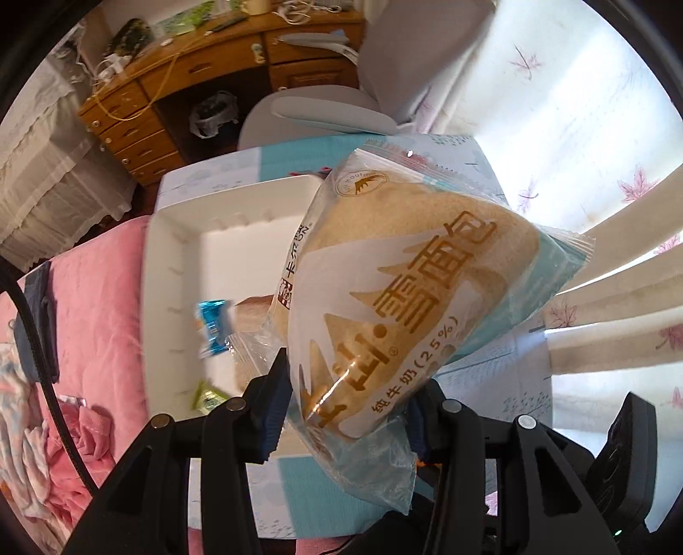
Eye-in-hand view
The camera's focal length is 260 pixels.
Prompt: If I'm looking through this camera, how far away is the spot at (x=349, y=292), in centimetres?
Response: 8.1 centimetres

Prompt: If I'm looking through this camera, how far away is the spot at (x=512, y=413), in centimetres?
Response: 32.0 centimetres

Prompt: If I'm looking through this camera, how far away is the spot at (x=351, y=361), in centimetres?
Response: 7.9 centimetres

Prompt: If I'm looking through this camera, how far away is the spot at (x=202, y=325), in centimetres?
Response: 31.7 centimetres

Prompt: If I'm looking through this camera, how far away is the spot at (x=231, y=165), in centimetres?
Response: 40.9 centimetres

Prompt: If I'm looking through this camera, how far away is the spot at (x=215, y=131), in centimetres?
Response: 107.2 centimetres

